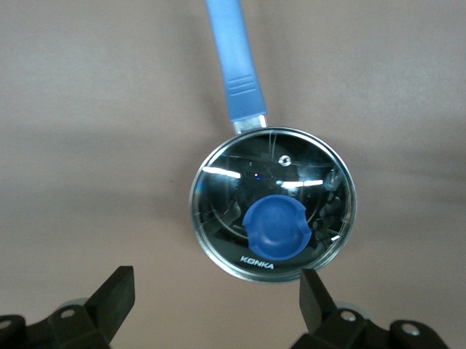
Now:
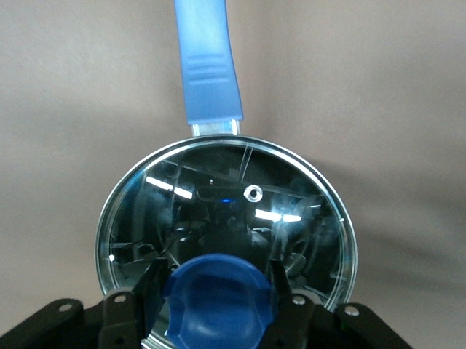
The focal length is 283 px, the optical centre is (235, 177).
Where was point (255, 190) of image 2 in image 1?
[285, 159]
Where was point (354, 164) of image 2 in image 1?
[348, 133]
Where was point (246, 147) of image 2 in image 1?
[271, 134]
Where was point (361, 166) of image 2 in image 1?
[353, 134]
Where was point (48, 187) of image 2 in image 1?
[124, 184]
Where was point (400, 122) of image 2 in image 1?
[376, 97]
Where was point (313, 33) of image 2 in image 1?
[304, 42]
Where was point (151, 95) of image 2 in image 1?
[192, 105]
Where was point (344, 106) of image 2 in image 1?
[334, 92]
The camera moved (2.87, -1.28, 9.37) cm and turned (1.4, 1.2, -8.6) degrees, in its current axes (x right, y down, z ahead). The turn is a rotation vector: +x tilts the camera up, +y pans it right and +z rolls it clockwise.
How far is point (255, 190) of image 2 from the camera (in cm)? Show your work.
Match in image 1: (285, 159)
Lens distortion: small
Corrected for the turn = (285, 159) rotated by (-1.4, -1.2, 8.6) degrees = (280, 173)
Shift in x = 280 - 255 = 25 px
Pixels from centre = 280 - 235 = 45 px
Depth = (focal length × move right - pixels from centre × move ahead) / shift = (283 × 2.87 - 45 × 9.37) / 25 = (812.21 - 421.65) / 25 = 390.56 / 25 = 15.6 cm
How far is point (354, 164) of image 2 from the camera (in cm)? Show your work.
Match in image 1: (348, 133)
Lens distortion: small
Corrected for the turn = (348, 133) rotated by (-1.4, -1.2, 8.6) degrees = (346, 157)
Shift in x = 346 - 354 = -8 px, too small to triangulate
Depth ≈ 25.6 cm
